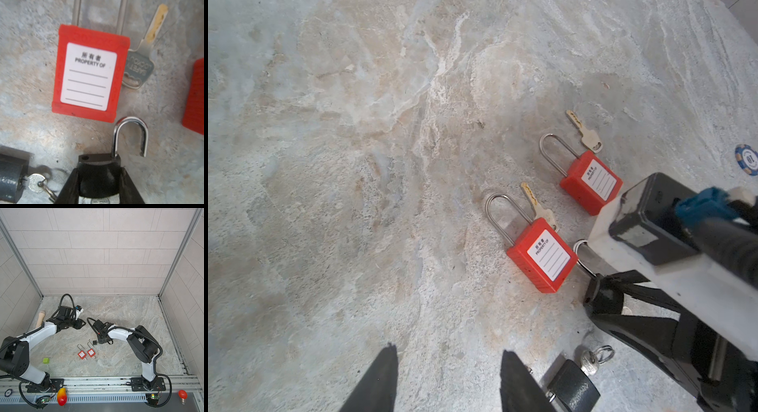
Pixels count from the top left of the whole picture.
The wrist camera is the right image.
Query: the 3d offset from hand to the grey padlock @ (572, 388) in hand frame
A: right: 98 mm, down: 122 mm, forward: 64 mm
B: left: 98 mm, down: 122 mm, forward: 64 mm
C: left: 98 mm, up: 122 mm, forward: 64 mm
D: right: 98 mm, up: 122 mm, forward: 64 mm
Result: A: right: 98 mm, down: 122 mm, forward: 64 mm
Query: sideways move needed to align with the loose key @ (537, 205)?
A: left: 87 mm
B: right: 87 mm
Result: B: right: 87 mm
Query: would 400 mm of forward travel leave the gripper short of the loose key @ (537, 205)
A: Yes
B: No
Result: B: No
